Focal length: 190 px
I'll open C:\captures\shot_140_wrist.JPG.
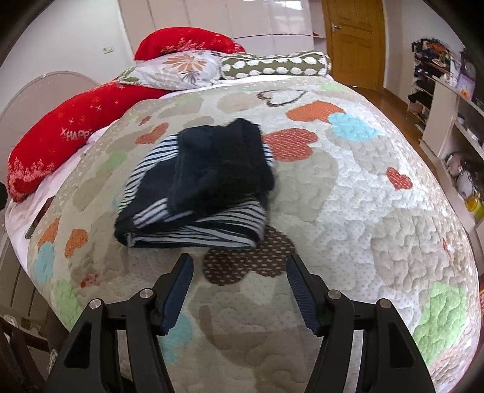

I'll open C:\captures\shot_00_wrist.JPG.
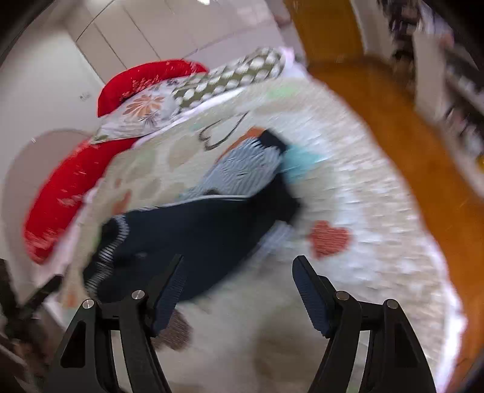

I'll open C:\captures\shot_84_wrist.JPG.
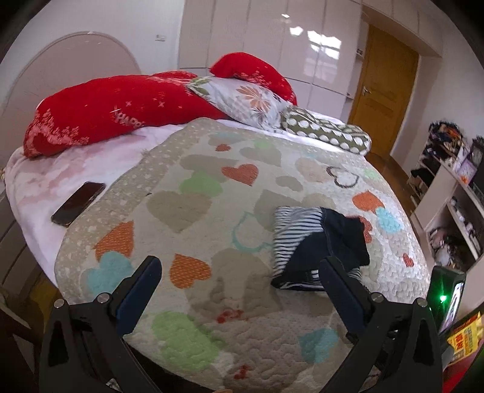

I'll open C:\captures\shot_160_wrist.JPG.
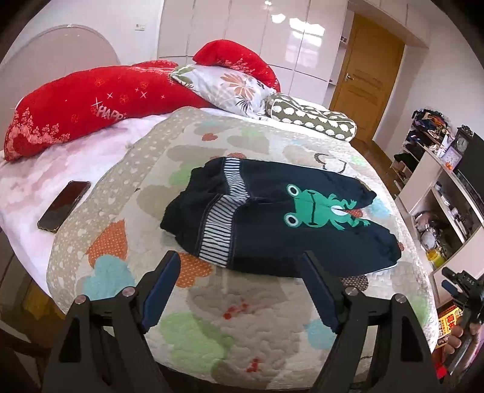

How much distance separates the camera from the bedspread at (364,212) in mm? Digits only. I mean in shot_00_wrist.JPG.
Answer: 165
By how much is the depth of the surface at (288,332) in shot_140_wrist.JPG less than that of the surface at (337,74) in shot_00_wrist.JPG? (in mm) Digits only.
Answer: 1252
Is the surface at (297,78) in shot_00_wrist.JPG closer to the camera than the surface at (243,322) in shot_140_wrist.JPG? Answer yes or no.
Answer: no
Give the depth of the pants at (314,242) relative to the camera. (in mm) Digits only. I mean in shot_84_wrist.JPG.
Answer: 252
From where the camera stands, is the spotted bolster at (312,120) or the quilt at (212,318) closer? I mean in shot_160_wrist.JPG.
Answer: quilt
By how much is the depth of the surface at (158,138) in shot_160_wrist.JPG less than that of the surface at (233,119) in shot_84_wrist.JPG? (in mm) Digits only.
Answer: 302
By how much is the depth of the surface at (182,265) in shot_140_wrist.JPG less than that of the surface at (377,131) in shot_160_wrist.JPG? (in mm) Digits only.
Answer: 2269
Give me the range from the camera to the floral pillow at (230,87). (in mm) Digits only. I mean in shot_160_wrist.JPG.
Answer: 642
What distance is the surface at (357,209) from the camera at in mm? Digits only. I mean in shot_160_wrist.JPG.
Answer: 387
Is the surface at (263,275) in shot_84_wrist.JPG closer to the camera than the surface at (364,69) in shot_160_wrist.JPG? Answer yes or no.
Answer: yes
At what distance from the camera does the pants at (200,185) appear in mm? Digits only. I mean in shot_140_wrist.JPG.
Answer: 142
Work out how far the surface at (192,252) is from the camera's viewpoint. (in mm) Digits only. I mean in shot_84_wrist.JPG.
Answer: 272
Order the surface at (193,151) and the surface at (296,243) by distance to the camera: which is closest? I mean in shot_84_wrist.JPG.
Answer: surface at (296,243)
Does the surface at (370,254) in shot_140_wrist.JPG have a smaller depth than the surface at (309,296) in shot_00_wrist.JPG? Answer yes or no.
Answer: no
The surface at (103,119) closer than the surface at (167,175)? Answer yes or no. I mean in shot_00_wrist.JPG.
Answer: no
